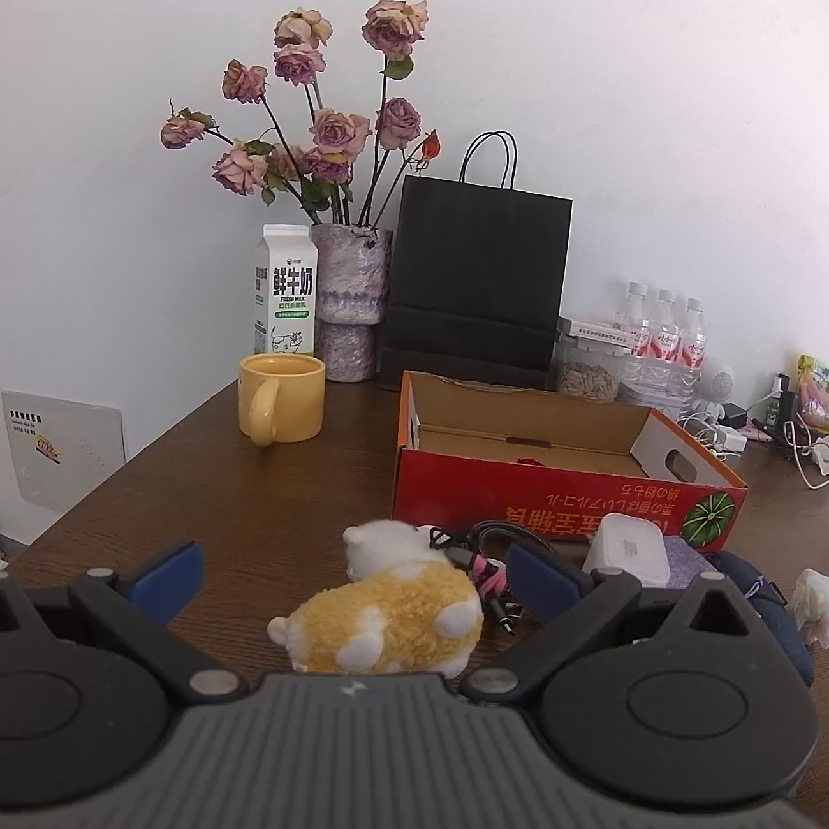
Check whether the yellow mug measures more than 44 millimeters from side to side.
yes

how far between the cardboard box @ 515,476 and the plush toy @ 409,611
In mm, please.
The distance is about 161 millimeters.

